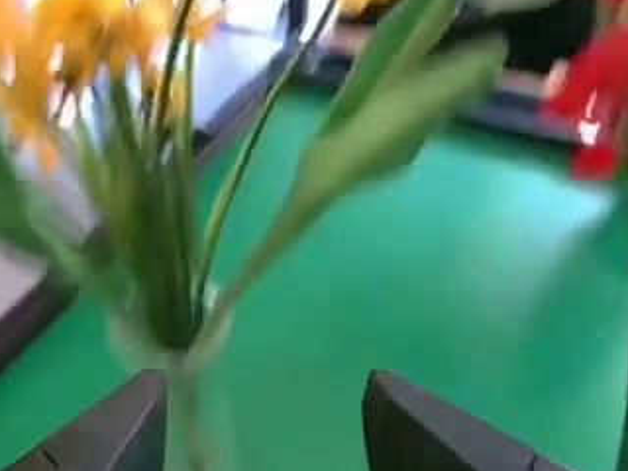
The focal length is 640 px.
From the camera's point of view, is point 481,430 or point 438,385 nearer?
point 481,430

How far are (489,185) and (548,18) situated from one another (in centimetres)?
22.3

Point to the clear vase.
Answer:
[169, 360]

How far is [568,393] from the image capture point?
1.326 feet

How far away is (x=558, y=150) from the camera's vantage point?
0.610 meters

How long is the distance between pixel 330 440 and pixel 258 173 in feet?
0.863

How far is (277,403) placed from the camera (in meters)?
0.379

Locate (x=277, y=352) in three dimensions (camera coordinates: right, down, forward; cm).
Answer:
(-2.4, 7.6, 40.9)

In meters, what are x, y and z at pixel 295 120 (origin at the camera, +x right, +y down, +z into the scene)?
(-0.021, -0.109, 0.623)

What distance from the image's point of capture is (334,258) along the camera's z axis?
48.1cm

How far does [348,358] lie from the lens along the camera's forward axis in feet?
1.345

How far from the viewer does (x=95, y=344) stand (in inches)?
15.71

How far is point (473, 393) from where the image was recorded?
39.9 centimetres

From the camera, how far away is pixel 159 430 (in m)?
0.094

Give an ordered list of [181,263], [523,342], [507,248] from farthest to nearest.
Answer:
[507,248]
[523,342]
[181,263]

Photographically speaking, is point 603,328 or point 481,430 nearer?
point 481,430

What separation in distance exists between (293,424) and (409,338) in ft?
0.339

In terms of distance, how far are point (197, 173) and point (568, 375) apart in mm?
317
